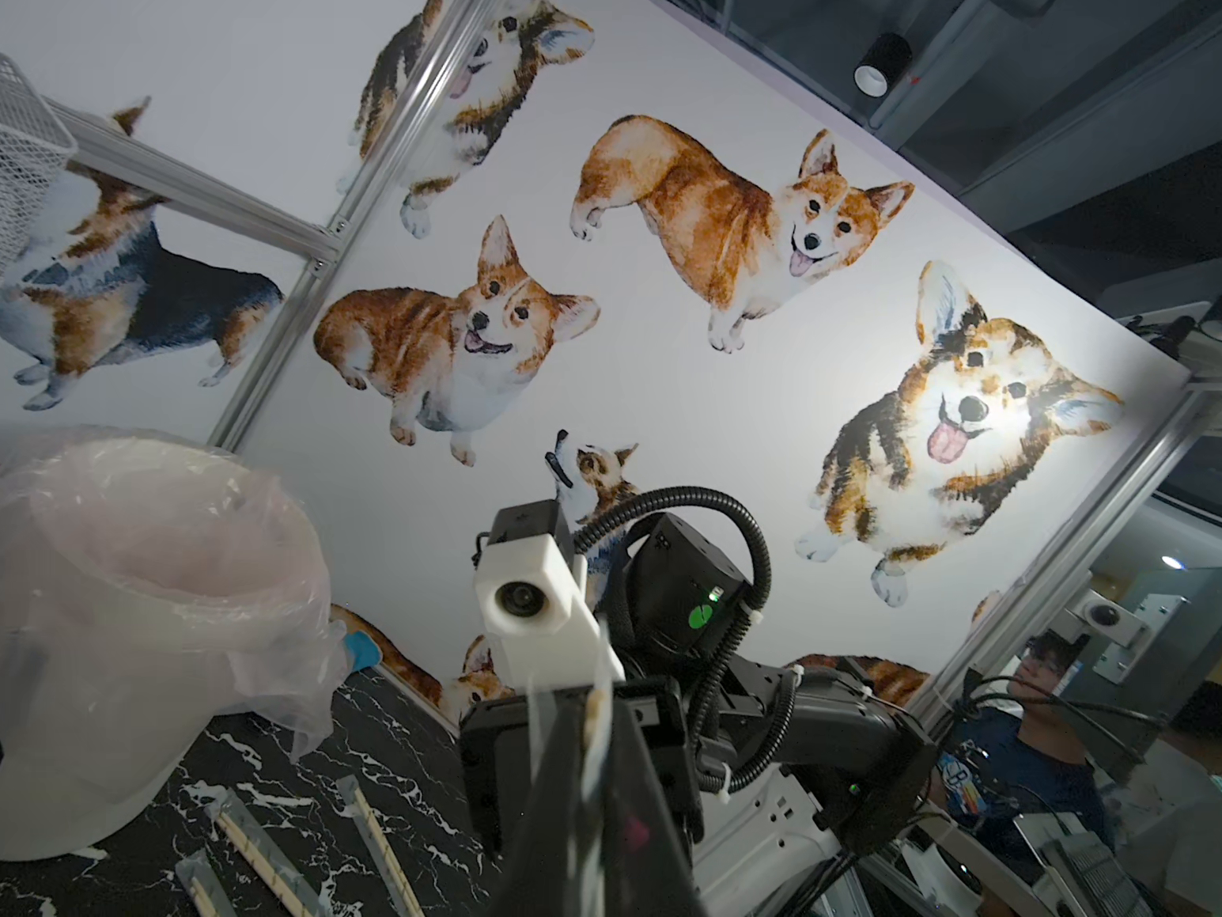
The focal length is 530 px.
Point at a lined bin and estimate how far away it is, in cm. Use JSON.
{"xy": [99, 624], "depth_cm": 32.2}
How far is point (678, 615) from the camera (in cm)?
28.6
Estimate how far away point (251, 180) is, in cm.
61.7
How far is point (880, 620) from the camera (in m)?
0.71
